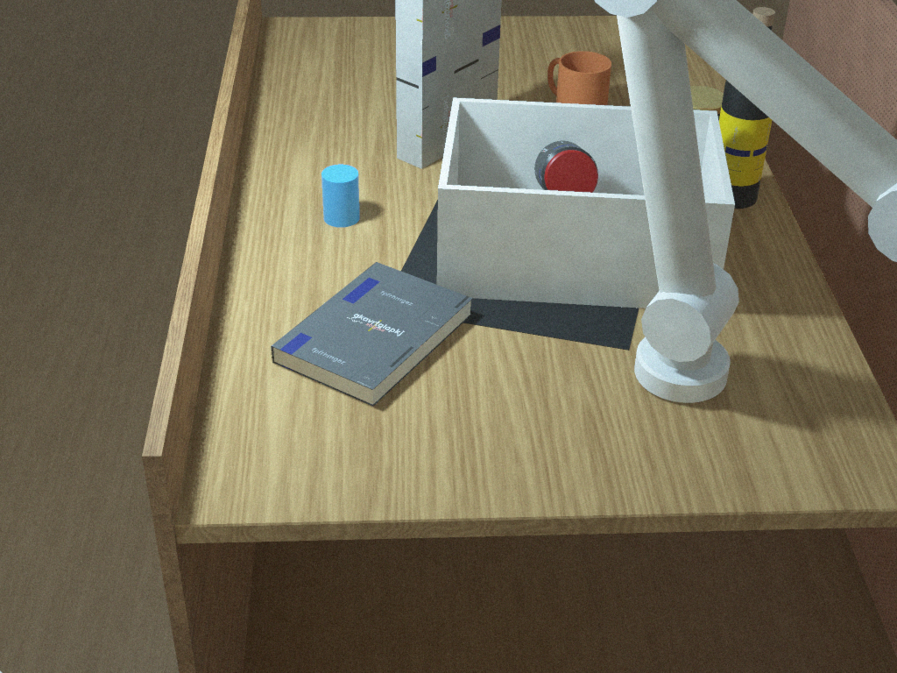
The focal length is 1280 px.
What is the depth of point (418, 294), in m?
1.708
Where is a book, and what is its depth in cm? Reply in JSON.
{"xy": [372, 332], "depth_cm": 163.9}
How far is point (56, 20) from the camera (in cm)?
400.5
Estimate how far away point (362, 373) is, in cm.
157.1
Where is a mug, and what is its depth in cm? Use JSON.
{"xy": [581, 78], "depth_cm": 209.7}
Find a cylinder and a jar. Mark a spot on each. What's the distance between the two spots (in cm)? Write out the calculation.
Cylinder: pixel (341, 195), depth: about 185.8 cm
Jar: pixel (566, 168), depth: about 176.1 cm
Gap across the image: about 31.9 cm
Depth gap = 185.8 - 176.1 = 9.7 cm
Straight-line distance = sqrt(gap across the image^2 + depth gap^2) = sqrt(31.9^2 + 9.7^2) = 33.3 cm
